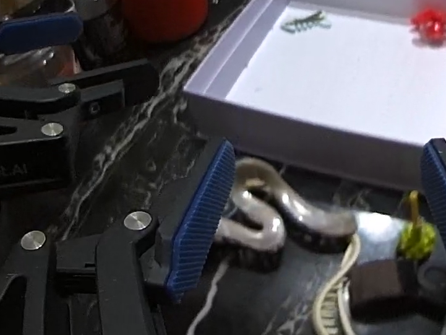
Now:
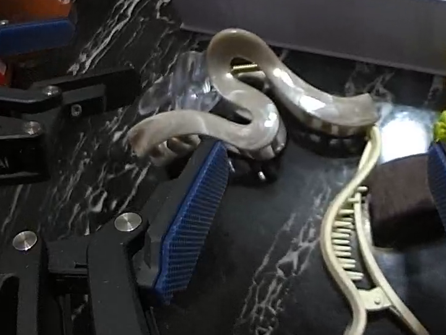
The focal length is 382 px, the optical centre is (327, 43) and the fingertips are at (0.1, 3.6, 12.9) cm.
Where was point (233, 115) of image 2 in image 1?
[247, 221]
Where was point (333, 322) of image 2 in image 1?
out of view
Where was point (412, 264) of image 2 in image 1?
[379, 333]
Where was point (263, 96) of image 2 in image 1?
[270, 207]
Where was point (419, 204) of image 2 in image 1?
[386, 293]
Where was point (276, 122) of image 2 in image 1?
[280, 227]
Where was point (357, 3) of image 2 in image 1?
[343, 139]
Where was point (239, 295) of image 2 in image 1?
out of view
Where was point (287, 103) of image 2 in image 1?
[288, 213]
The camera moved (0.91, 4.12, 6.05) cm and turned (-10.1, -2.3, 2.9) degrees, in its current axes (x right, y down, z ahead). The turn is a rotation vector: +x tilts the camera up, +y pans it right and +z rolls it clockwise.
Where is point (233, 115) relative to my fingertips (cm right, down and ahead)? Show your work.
Match in image 1: (247, 221)
Lens distortion: too large to triangulate
Depth ~ 18.4 cm
Right of the camera ~ -4.7 cm
Down from the camera ~ 3.6 cm
Offset = (right, down, depth) - fingertips = (-4.7, 3.6, 18.4) - (0.1, 3.6, 12.9) = (-4.8, 0.0, 5.5) cm
Between the fingers? no
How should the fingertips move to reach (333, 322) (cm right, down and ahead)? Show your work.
Match in image 1: out of view, so can't triangulate
Depth ~ 13.8 cm
Right of the camera ~ 0.3 cm
Down from the camera ~ 12.6 cm
Offset = (right, down, depth) - fingertips = (0.3, 12.6, 13.8) - (0.1, 3.6, 12.9) = (0.2, 9.0, 0.9) cm
Between the fingers? no
